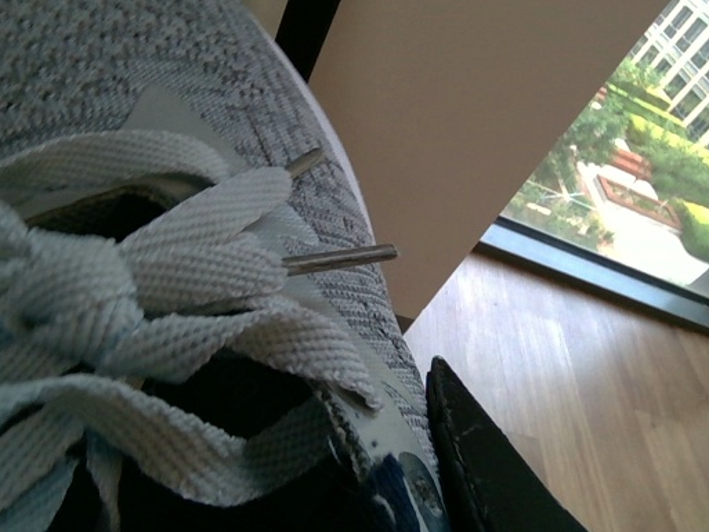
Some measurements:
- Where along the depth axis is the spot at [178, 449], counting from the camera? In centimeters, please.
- 7.0 centimetres
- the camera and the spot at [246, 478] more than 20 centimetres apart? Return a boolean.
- false
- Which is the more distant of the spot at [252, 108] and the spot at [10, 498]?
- the spot at [252, 108]
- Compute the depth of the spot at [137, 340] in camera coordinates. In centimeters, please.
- 6.8 centimetres
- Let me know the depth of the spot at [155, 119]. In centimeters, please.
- 9.6 centimetres
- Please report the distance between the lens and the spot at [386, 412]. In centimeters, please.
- 7.5 centimetres
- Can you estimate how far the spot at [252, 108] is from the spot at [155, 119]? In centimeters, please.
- 2.0 centimetres
